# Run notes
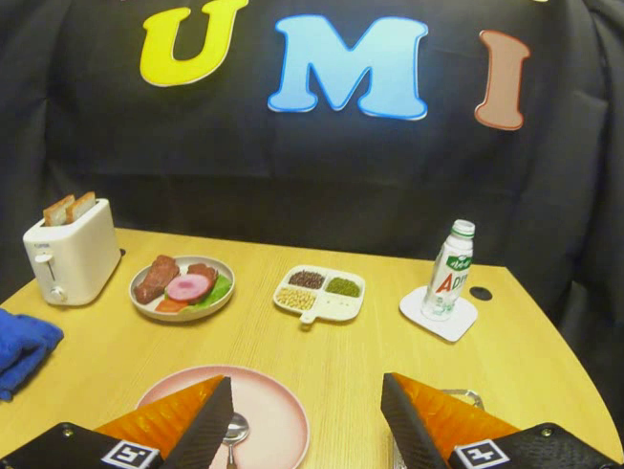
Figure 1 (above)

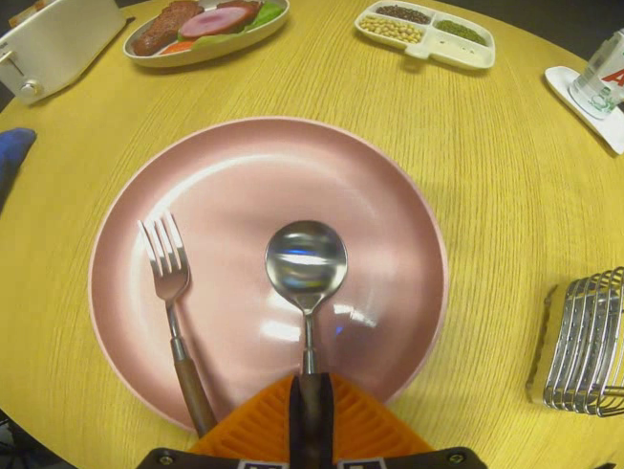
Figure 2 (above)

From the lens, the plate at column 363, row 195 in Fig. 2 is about 19cm away.
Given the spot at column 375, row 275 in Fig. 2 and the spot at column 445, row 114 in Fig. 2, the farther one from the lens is the spot at column 445, row 114 in Fig. 2.
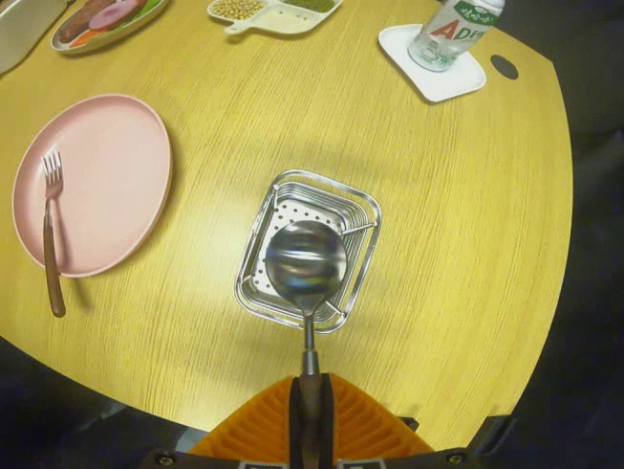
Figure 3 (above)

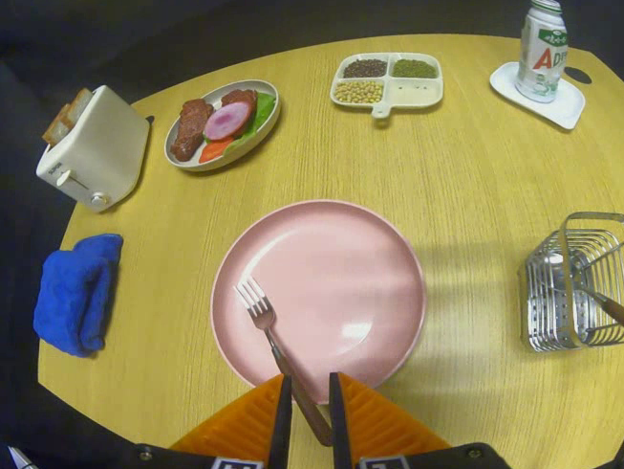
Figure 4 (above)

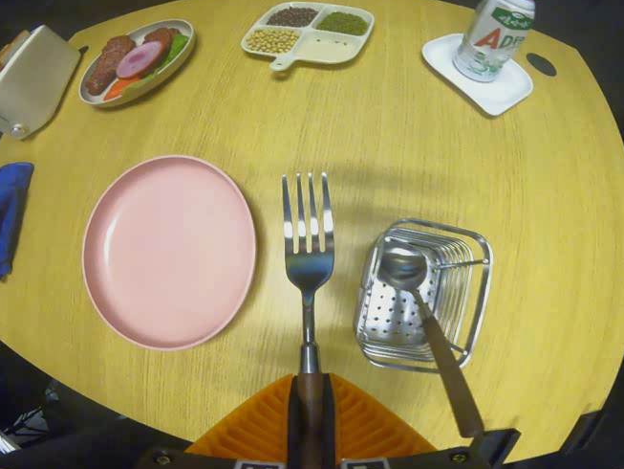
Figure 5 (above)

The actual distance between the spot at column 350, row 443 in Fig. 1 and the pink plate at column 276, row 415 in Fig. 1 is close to 9cm.
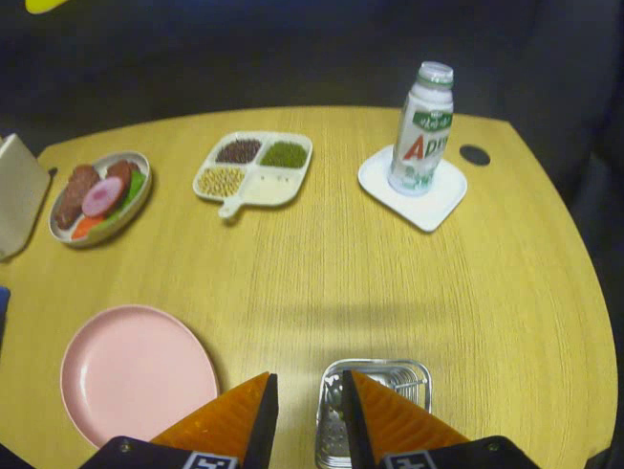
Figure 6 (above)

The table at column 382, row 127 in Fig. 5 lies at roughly 31cm from the camera.
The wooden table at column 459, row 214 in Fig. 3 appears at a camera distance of 31cm.
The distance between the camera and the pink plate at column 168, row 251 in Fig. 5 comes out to 29cm.
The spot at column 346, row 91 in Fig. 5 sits 32cm from the camera.
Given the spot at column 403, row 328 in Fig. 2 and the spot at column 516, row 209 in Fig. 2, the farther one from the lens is the spot at column 516, row 209 in Fig. 2.
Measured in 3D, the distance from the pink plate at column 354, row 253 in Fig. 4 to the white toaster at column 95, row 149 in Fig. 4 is 42cm.
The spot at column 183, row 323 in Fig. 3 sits 26cm from the camera.
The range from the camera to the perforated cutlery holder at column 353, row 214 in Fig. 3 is 29cm.
